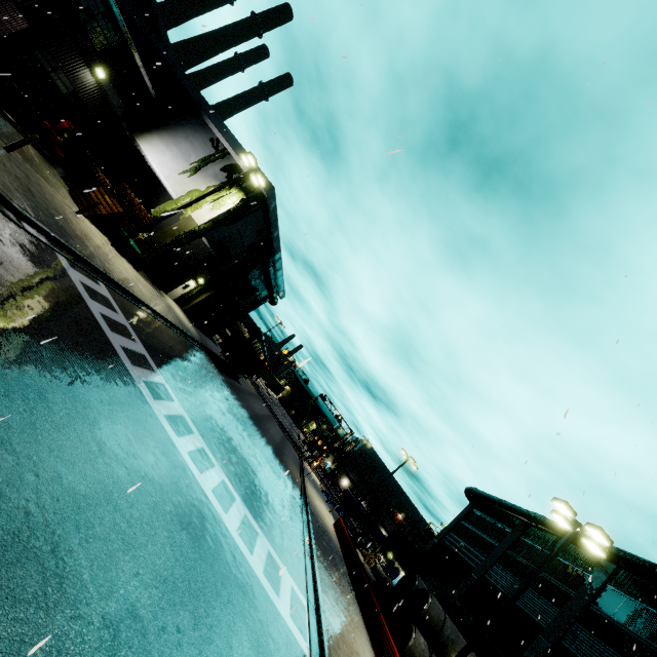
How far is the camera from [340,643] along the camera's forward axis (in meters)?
11.1

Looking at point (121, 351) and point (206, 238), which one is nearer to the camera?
point (121, 351)

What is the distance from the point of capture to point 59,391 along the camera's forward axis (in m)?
6.34

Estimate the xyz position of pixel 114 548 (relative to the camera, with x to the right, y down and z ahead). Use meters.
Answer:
(-3.32, 3.41, 5.09)

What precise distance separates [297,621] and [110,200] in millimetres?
22193

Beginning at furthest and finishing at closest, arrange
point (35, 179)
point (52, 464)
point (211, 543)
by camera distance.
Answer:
1. point (35, 179)
2. point (211, 543)
3. point (52, 464)

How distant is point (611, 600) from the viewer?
1931cm

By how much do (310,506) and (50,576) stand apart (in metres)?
24.1

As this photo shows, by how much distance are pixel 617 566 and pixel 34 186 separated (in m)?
35.0

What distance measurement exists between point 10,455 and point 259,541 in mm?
8808

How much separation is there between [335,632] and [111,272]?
16.9 meters

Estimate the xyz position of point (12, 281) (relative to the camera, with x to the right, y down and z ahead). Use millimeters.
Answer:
(-7064, -1045, 7352)

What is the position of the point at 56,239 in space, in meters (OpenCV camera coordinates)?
(-9.20, -3.01, 11.12)

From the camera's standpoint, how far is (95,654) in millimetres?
3814

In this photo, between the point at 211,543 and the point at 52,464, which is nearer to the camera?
the point at 52,464

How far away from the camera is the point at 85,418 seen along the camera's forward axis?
259 inches

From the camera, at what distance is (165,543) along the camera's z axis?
635cm

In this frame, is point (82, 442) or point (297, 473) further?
point (297, 473)

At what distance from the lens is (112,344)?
10.4 metres

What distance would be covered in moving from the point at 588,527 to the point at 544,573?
15.6 meters

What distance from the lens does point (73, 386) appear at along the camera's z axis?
22.6ft

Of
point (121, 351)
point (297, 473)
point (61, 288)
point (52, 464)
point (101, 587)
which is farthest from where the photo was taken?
point (297, 473)

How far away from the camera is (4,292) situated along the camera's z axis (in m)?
6.80
